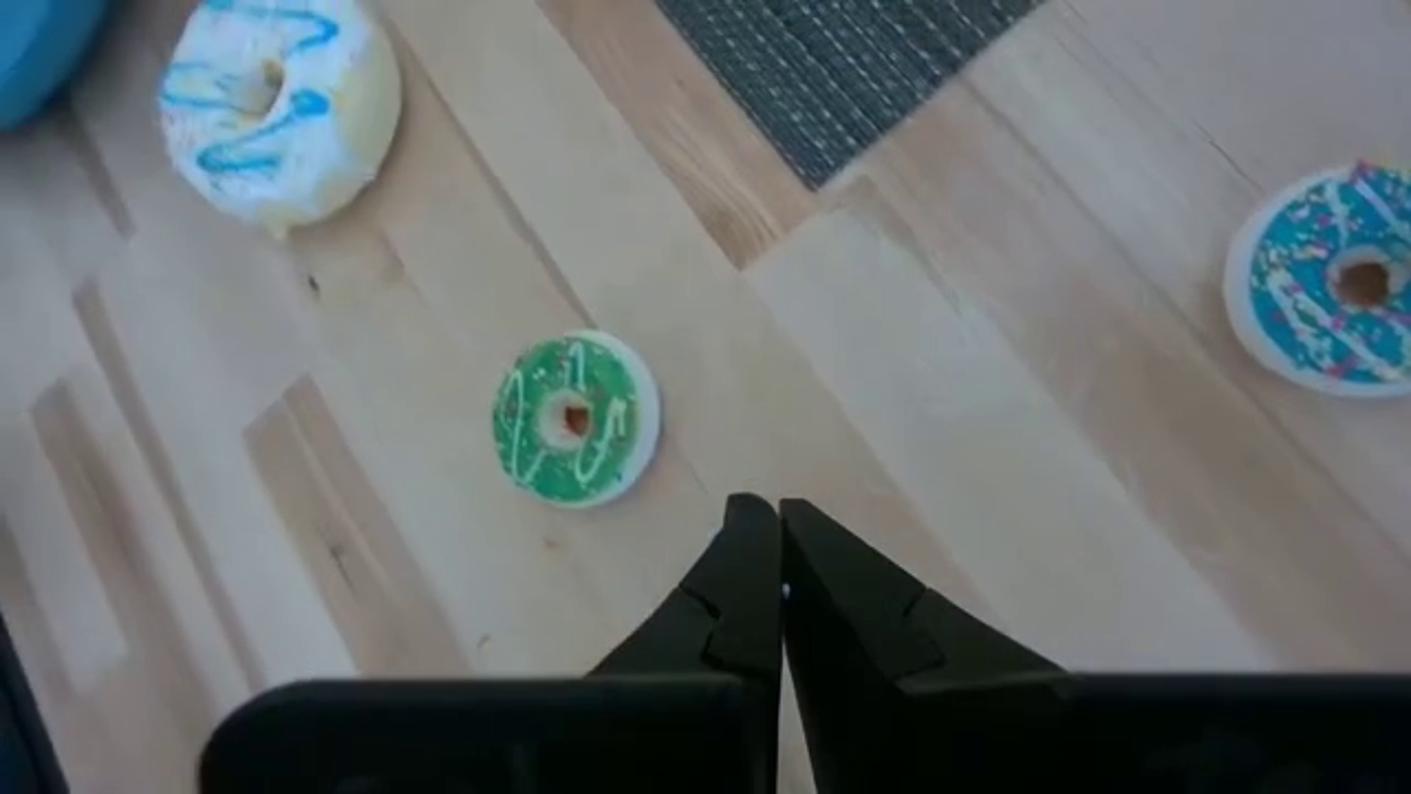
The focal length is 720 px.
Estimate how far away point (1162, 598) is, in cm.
16.5
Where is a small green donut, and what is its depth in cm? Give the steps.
Location: (576, 404)
Edge pixels: (575, 331), (575, 506)
Apparent size = 506 - 331 = 175 px
Physical size ~ 4.7 cm
Distance = focal length * physical size / apparent size = 720 * 4.7 / 175 = 19.3 cm
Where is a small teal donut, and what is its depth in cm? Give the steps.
Location: (1326, 334)
Edge pixels: (1317, 175), (1317, 389)
Apparent size = 389 - 175 = 214 px
Physical size ~ 4.5 cm
Distance = focal length * physical size / apparent size = 720 * 4.5 / 214 = 15.1 cm
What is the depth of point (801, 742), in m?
0.188
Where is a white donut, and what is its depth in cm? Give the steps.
Location: (281, 84)
Edge pixels: (162, 117), (397, 117)
Apparent size = 397 - 162 = 235 px
Physical size ~ 7.8 cm
Distance = focal length * physical size / apparent size = 720 * 7.8 / 235 = 23.9 cm
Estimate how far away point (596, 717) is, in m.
0.035
